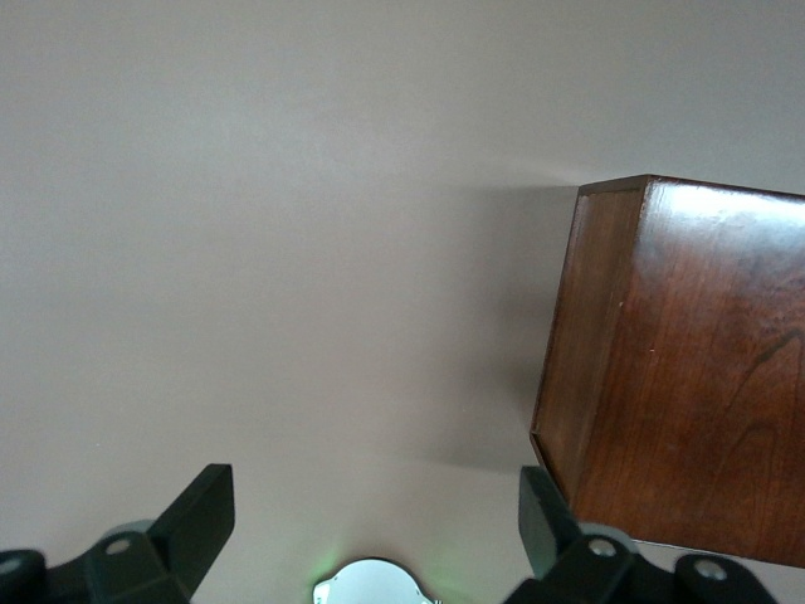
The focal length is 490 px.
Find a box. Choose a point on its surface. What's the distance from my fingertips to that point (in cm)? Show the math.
Where the fingertips would meet: at (375, 491), depth ≈ 16.4 cm
Box: at (679, 365), depth ≈ 43.9 cm
Ahead = object depth − fingertip depth = 43.9 − 16.4 = 27.5 cm
Right of the fingertips ≈ 25.8 cm
Down from the fingertips ≈ -1.0 cm
Distance = √(ahead² + right² + down²) = √(27.5² + 25.8² + (-1.0)²) = 37.7 cm
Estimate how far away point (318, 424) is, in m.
0.702
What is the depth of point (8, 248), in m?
0.680
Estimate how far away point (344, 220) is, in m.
0.644
